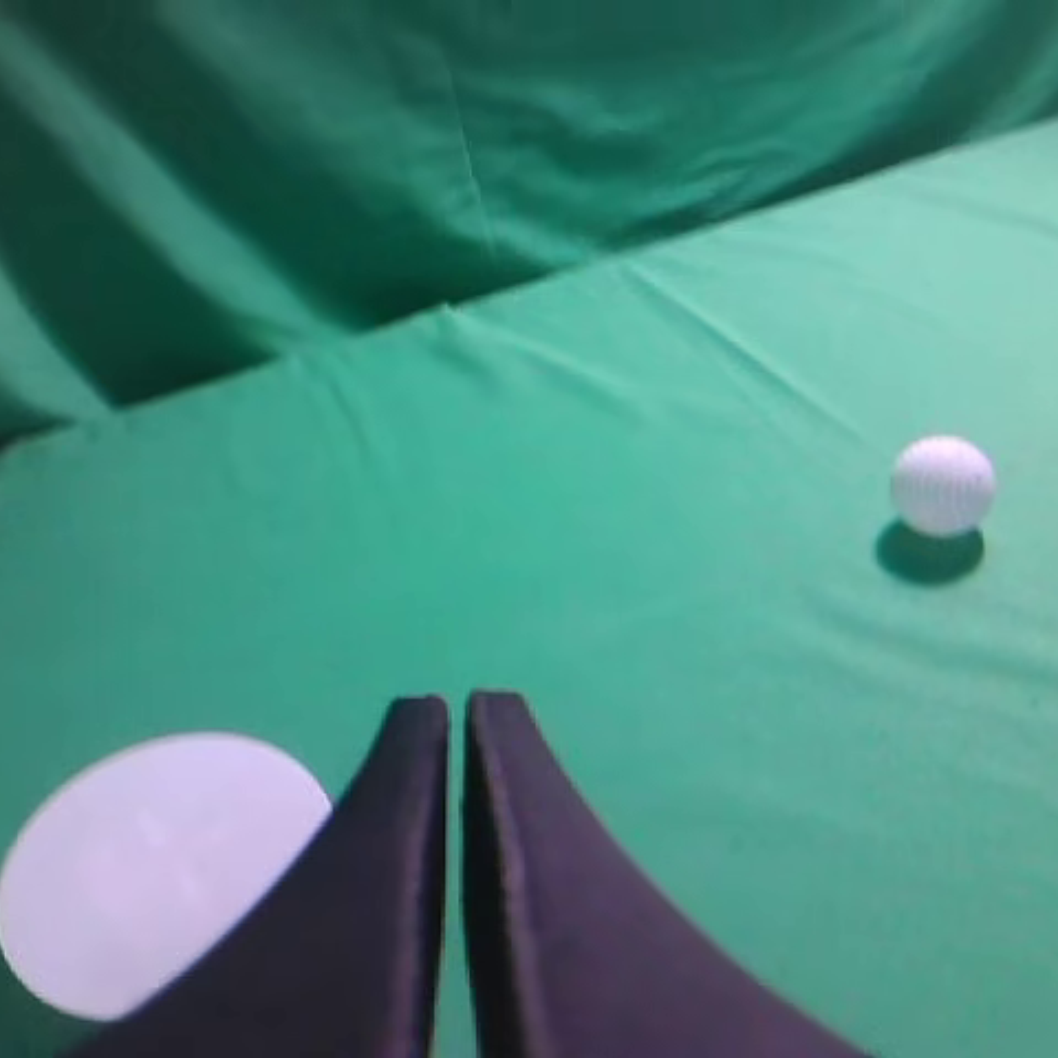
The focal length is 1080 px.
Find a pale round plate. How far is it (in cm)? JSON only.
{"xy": [157, 871], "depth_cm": 38.6}
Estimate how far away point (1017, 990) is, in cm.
30.2
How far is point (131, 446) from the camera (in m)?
0.686
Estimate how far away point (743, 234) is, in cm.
77.5
